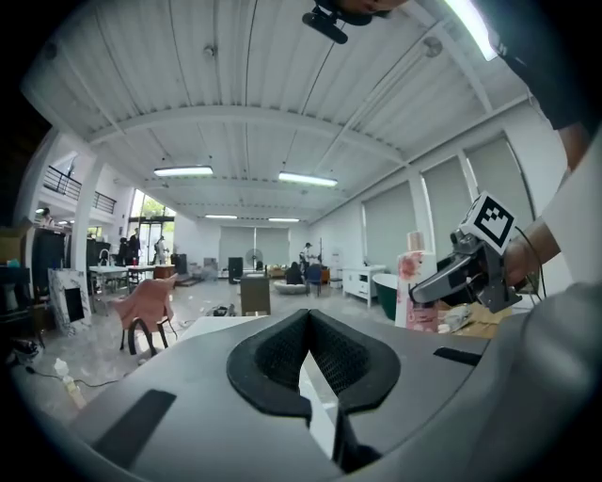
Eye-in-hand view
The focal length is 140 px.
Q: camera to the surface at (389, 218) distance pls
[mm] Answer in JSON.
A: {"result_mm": 2929}
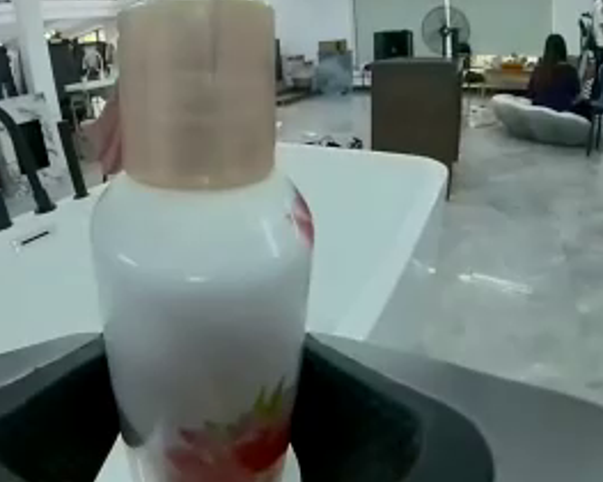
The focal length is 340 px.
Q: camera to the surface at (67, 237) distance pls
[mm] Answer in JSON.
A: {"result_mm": 632}
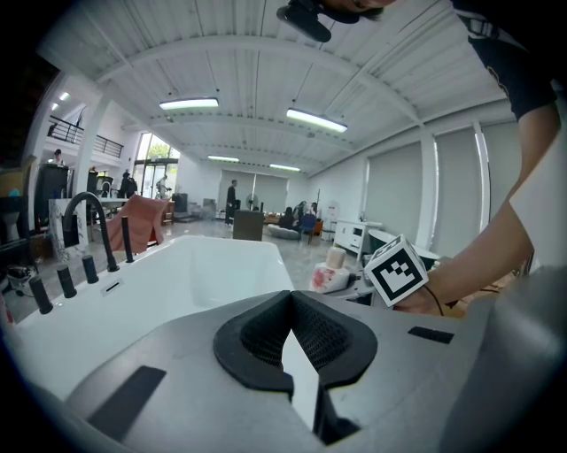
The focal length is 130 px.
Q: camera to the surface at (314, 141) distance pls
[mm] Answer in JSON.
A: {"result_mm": 3426}
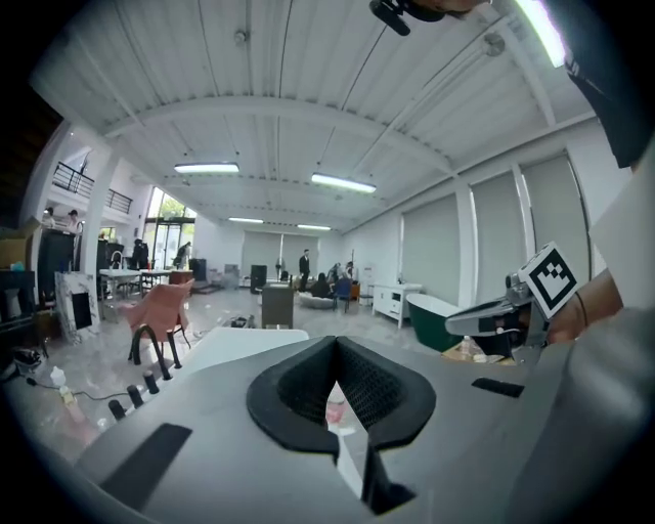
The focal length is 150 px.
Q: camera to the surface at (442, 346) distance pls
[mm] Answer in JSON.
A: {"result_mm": 1663}
